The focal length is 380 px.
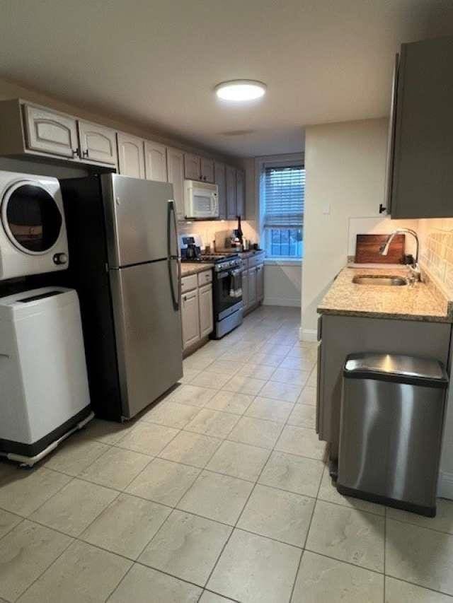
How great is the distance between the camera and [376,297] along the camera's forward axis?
87.4 inches

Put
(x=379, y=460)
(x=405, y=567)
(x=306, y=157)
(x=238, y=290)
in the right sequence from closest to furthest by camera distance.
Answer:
(x=405, y=567), (x=379, y=460), (x=306, y=157), (x=238, y=290)

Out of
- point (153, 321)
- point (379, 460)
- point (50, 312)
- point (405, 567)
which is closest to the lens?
point (405, 567)

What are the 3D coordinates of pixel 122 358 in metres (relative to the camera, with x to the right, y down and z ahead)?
(-0.70, 0.39, 2.54)

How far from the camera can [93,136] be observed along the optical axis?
284 centimetres

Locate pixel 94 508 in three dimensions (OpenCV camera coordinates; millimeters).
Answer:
(-645, 1013, 1844)

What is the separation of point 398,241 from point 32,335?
11.0ft

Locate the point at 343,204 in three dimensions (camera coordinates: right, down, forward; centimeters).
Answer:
(122, -101, 394)

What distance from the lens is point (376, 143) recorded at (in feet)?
12.2

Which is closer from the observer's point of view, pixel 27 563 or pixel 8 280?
pixel 27 563

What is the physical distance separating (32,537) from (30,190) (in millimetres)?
1768

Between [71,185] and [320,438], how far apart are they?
2.17 m

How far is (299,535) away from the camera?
166 cm

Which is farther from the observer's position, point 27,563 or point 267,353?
point 267,353

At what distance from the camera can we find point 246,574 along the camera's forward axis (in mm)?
1479

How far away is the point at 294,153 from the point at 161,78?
341 cm

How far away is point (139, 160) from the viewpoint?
3410mm

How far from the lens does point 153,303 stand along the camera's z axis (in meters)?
2.77

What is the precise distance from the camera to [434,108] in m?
1.62

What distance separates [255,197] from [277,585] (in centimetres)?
528

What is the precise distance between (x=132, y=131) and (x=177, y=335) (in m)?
2.05

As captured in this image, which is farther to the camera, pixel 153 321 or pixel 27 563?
pixel 153 321

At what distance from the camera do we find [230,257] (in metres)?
4.62
